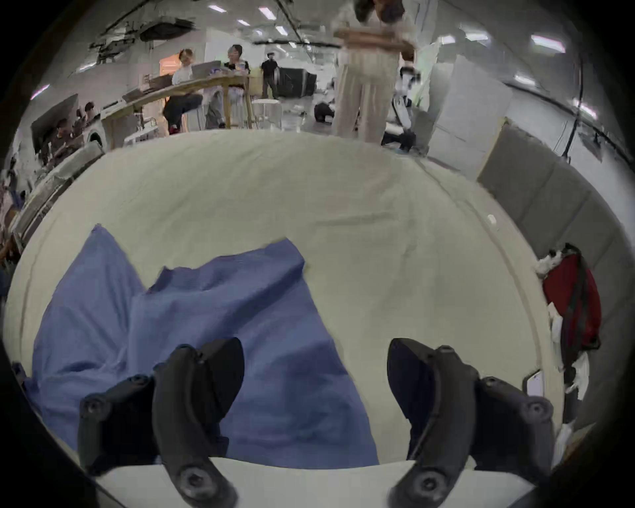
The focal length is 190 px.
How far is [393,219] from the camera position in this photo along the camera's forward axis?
28.9cm

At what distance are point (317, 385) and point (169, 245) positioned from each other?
233 mm

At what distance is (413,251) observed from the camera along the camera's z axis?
0.807ft

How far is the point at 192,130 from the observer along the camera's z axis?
179.8 centimetres

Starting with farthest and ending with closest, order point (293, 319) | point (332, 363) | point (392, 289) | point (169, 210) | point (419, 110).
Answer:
point (419, 110) → point (169, 210) → point (392, 289) → point (293, 319) → point (332, 363)

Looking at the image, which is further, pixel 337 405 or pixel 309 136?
pixel 309 136

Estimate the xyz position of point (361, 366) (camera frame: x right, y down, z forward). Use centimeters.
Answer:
(3.8, 9.8, 14.3)

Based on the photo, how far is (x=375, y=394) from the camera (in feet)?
0.417

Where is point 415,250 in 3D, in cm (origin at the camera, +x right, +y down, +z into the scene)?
(14.1, -0.6, 24.8)

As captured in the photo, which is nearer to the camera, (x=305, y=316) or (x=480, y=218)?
(x=305, y=316)

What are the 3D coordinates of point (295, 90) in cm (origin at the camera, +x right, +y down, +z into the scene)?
(-74.4, -556.3, 480.2)

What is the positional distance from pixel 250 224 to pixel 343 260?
12.9cm

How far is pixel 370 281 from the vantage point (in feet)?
0.671

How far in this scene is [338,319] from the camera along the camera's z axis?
17.0 centimetres

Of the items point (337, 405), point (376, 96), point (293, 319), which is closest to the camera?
point (337, 405)

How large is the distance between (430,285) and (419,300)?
3.2cm

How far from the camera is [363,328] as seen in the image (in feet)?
0.548

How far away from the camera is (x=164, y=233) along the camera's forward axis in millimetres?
206

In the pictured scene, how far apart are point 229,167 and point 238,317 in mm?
323

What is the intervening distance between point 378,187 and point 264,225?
0.818ft

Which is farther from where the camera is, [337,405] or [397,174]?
[397,174]

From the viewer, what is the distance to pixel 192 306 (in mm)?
152
